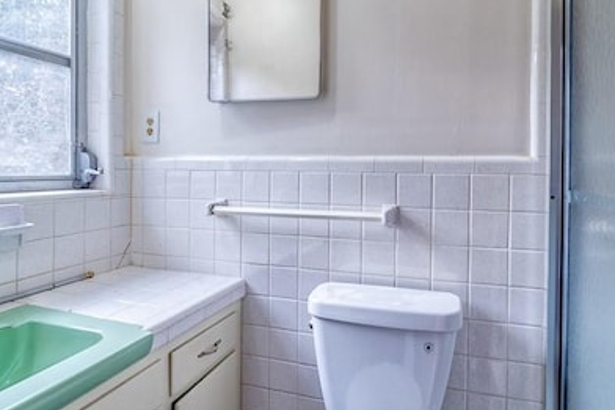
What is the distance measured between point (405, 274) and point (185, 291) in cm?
72

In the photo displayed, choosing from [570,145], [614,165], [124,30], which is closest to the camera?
[614,165]

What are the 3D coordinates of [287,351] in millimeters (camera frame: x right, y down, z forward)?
(-61, 515, 1458)

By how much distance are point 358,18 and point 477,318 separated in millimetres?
1075

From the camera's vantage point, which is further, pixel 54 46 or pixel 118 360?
pixel 54 46

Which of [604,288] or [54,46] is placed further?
[54,46]

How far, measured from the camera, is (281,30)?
1.39 meters

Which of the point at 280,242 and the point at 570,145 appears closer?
the point at 570,145

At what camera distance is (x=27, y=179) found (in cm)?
141

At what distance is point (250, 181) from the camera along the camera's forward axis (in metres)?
1.47

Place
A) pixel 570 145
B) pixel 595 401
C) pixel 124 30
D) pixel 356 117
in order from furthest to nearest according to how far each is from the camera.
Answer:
1. pixel 124 30
2. pixel 356 117
3. pixel 570 145
4. pixel 595 401

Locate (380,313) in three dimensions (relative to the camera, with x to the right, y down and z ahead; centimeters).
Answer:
(21, 30, 110)

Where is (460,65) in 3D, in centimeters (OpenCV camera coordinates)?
(50, -46, 121)

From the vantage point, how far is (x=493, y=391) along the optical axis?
4.08 feet

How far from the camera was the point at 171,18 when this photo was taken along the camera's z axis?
1.56m

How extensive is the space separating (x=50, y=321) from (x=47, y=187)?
22.1 inches

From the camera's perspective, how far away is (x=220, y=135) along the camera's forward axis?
1530 millimetres

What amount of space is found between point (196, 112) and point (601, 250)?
4.57ft

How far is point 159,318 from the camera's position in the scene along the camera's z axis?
111cm

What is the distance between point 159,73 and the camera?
5.25 feet

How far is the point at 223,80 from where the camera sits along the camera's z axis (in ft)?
4.86

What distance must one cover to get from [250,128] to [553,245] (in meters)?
1.10

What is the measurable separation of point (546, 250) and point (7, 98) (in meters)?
1.79
